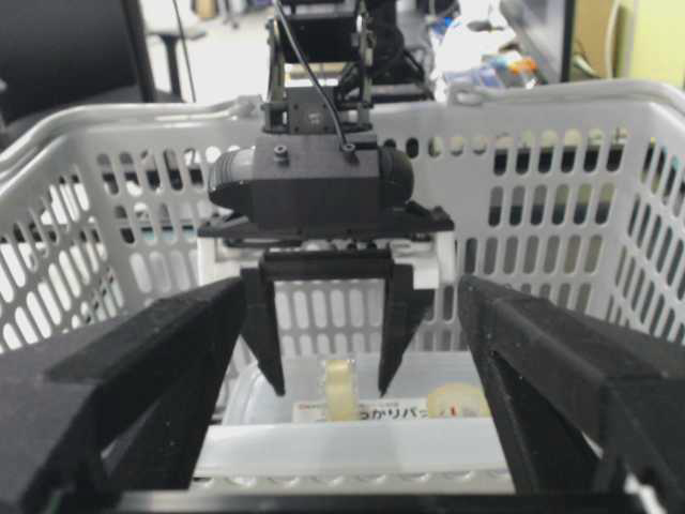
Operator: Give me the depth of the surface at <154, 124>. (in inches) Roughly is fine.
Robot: 16 in.
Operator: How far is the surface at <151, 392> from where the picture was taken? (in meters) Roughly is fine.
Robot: 0.11 m.
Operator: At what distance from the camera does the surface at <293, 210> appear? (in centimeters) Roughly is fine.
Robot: 29 cm.
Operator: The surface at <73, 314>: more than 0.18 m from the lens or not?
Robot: Yep.
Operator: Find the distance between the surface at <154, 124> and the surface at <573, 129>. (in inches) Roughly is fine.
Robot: 10 in.
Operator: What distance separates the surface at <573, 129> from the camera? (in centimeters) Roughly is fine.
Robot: 41 cm.
